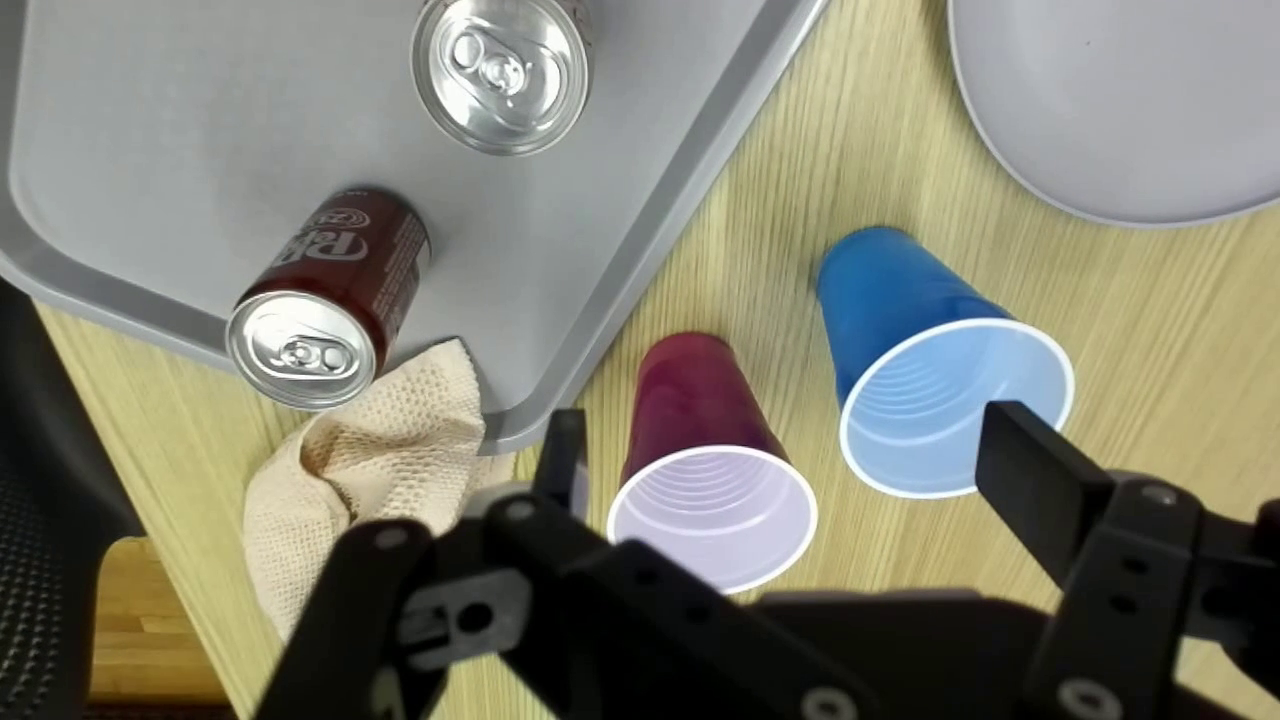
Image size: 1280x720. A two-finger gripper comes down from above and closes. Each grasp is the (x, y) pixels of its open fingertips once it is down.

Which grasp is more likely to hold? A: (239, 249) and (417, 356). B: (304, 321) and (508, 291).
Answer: A

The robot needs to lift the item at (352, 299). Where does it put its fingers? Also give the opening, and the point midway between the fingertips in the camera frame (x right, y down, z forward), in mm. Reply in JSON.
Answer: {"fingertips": [[233, 260], [414, 359]], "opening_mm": 78, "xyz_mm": [-131, -16, 300]}

